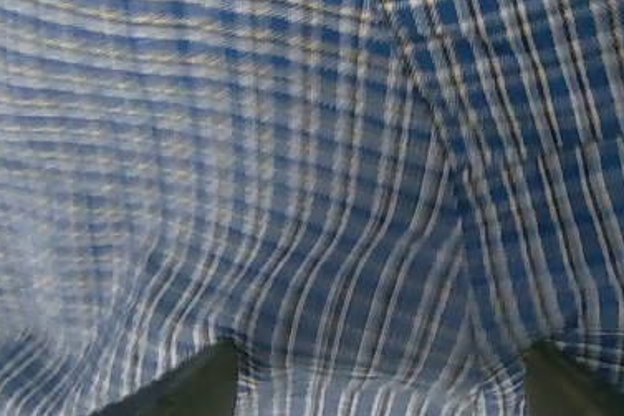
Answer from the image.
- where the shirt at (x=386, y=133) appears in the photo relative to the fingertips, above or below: Above.
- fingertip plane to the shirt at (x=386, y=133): 0.025 m.
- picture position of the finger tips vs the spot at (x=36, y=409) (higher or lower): Higher.
